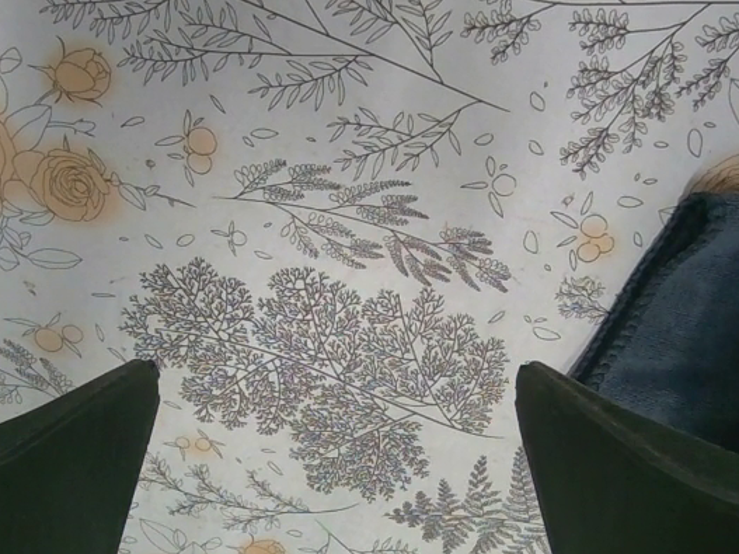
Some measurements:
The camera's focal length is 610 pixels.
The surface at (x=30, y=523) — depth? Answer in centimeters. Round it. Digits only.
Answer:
9
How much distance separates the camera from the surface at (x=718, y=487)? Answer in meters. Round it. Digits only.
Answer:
0.08
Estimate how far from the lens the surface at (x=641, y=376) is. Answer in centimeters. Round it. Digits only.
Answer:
24
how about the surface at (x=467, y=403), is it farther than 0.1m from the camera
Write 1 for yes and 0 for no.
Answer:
1
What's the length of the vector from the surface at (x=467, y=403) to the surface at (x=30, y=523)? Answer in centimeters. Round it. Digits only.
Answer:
19
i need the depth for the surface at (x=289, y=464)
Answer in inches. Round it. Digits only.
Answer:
10
